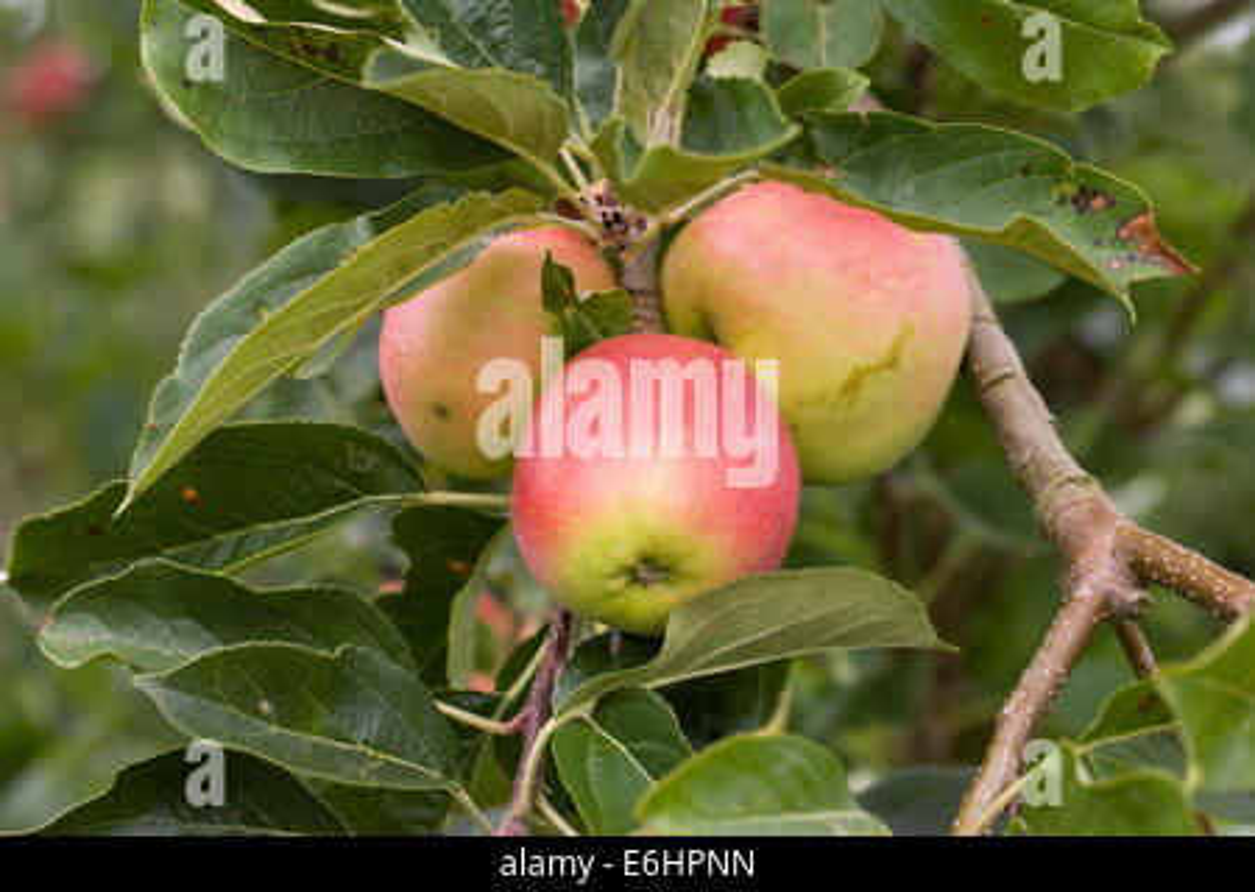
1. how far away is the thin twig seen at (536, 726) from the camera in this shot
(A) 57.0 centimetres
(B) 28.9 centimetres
A
